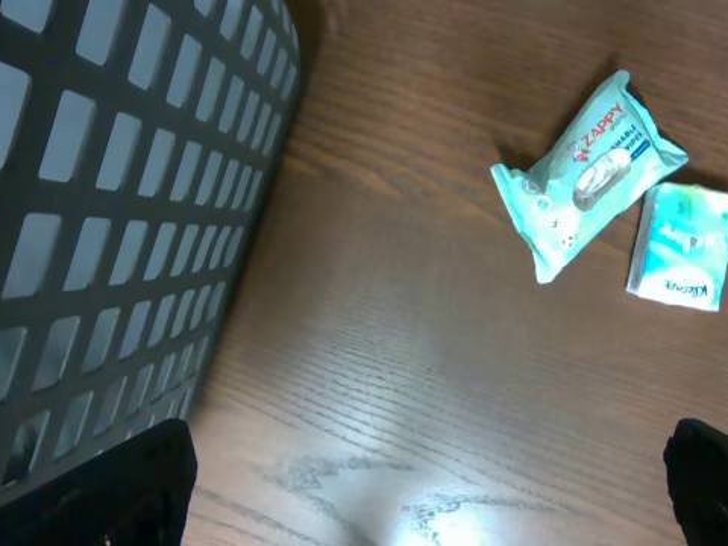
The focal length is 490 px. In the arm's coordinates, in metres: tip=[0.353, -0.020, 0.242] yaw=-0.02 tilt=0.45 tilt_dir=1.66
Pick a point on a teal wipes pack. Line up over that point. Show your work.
Teal wipes pack: pixel (611, 156)
Spot straight below the gripper: (442, 320)
Offset right in the picture ≈ 0.102 m
Offset up in the picture ≈ 0.105 m
Picture right, in the arm's axes = (cos(yaw), sin(yaw)) = (cos(-0.02), sin(-0.02)) = (1.000, -0.020)
Picture up, in the arm's axes = (-sin(yaw), cos(yaw)) = (0.020, 1.000)
Move = offset right · picture right + offset up · picture up = 0.102 · (1.000, -0.020) + 0.105 · (0.020, 1.000) = (0.104, 0.103) m
Target = tip + move = (0.353, -0.020) + (0.104, 0.103) = (0.457, 0.083) m
Length of the move = √(0.104² + 0.103²) = 0.146 m
Lined up before moving (within 0.02 m)? 0.146 ≥ 0.02, so no
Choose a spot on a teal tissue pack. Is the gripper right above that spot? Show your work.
Teal tissue pack: pixel (689, 217)
Spot straight below the gripper: (442, 320)
Offset right in the picture ≈ 0.153 m
Offset up in the picture ≈ 0.070 m
Picture right, in the arm's axes = (cos(yaw), sin(yaw)) = (cos(-0.02), sin(-0.02)) = (1.000, -0.020)
Picture up, in the arm's axes = (-sin(yaw), cos(yaw)) = (0.020, 1.000)
Move = offset right · picture right + offset up · picture up = 0.153 · (1.000, -0.020) + 0.070 · (0.020, 1.000) = (0.154, 0.067) m
Target = tip + move = (0.353, -0.020) + (0.154, 0.067) = (0.507, 0.047) m
Length of the move = √(0.154² + 0.067²) = 0.168 m
Lined up (within 0.02 m)? 0.168 ≥ 0.02, so no
